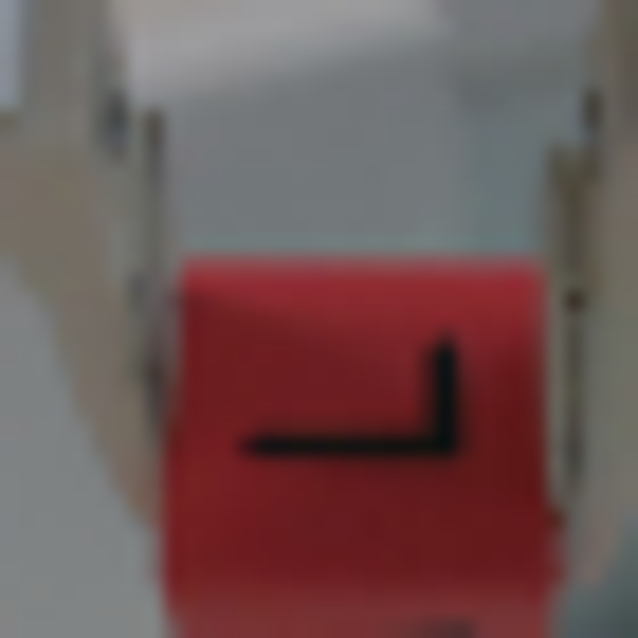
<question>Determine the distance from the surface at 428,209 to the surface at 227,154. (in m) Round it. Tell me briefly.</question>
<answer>Around 0.04 m, point to point.</answer>
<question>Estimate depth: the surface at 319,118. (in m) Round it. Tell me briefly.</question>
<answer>Estimated at 0.30 m.</answer>
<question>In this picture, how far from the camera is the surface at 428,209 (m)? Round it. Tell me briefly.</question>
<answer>0.31 m or so.</answer>
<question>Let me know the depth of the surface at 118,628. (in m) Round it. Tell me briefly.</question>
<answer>0.32 m from the camera.</answer>
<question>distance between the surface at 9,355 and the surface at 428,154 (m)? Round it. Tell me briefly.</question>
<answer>Close to 0.07 m.</answer>
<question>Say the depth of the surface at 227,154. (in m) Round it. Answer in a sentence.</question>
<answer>The depth is 0.30 m.</answer>
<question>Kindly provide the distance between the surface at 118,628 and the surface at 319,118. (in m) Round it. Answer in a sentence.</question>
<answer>The distance is about 0.09 m.</answer>
